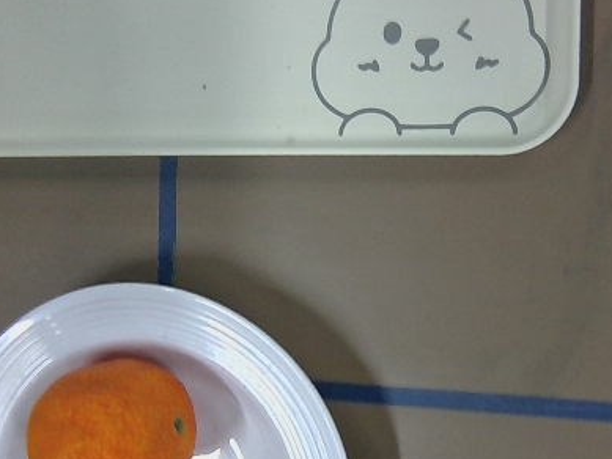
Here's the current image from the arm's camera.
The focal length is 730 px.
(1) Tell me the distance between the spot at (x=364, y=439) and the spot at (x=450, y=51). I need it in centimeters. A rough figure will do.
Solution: 20 centimeters
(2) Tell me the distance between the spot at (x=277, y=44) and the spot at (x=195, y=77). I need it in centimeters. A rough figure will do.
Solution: 5 centimeters
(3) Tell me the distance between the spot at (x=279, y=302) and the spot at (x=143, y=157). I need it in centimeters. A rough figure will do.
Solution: 11 centimeters
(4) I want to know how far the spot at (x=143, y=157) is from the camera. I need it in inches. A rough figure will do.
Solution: 16 inches
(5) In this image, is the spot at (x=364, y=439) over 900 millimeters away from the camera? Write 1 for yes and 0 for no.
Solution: 0
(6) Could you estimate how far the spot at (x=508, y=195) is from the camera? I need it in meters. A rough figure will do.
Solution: 0.35 meters
